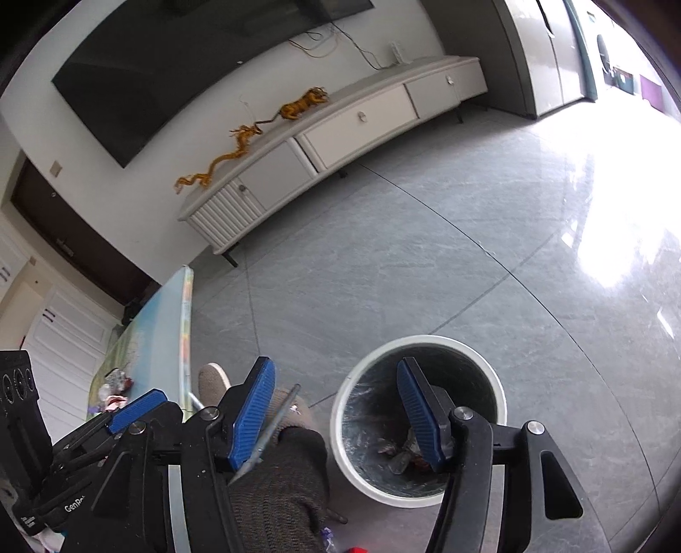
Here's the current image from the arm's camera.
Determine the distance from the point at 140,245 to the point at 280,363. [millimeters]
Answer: 1251 millimeters
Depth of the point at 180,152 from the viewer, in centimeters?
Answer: 103.2 centimeters
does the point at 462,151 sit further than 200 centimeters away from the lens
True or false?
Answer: false
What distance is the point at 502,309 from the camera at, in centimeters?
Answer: 58.4 centimeters
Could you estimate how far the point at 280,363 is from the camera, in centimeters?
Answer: 82.2 centimeters
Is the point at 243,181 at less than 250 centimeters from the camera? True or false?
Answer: true
